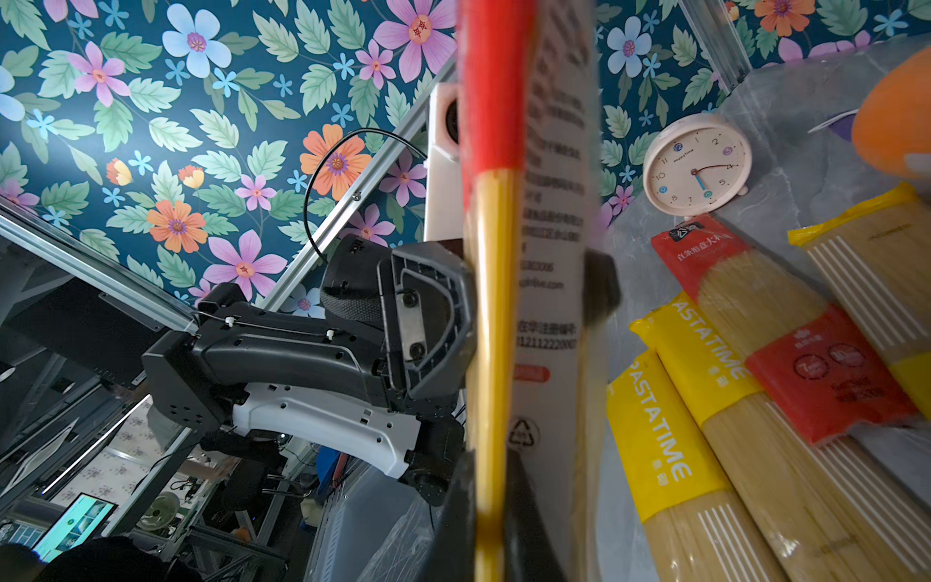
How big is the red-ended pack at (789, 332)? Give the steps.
Real span ~ 26.5 cm
Endpoints: (696, 218), (862, 421)
Span in pixels = sqrt((862 - 696)**2 + (421 - 218)**2) = 262 px
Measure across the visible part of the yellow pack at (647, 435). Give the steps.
Real span ~ 7.7 cm
Endpoints: (618, 447), (691, 418)
Span in pixels = sqrt((691 - 618)**2 + (447 - 418)**2) = 79 px
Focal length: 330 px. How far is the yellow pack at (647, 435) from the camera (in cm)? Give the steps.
Distance = focal length * real span / span in pixels = 330 * 7.7 / 79 = 32.2 cm
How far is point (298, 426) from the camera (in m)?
0.359
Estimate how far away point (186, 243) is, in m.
0.579
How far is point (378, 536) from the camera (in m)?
0.595
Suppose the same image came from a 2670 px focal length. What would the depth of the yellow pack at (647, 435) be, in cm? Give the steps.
Distance = focal length * real span / span in pixels = 2670 * 7.7 / 79 = 260.2 cm
